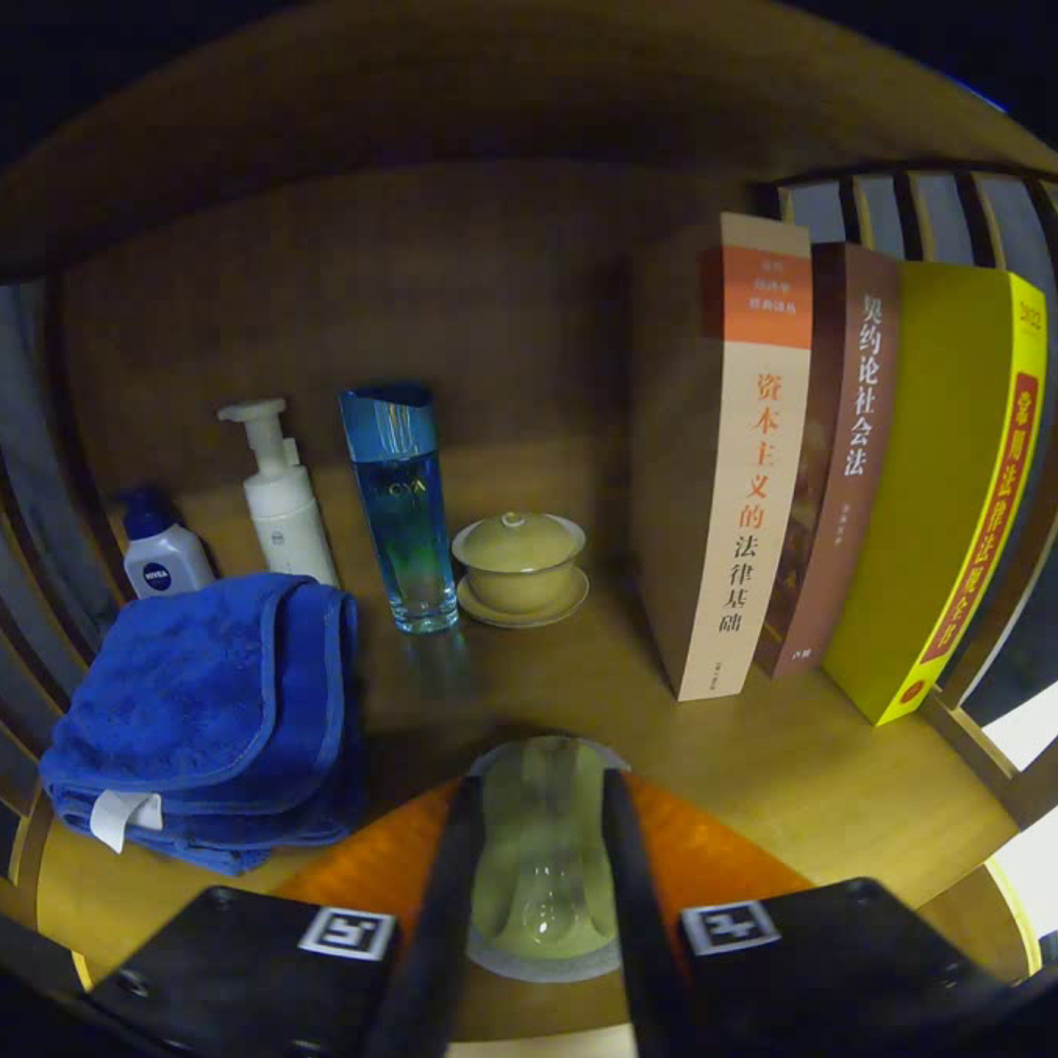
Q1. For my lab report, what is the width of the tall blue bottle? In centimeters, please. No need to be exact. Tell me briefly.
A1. About 5cm across.

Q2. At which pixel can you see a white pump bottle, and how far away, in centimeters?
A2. x=285, y=500, 29cm

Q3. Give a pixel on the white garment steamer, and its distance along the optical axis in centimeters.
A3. This photo doesn't show any white garment steamer.

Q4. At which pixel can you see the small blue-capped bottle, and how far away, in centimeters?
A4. x=161, y=555, 28cm

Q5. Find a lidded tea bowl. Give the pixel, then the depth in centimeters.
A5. x=521, y=568, 29cm

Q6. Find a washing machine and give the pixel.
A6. No washing machine in view, so I can't say.

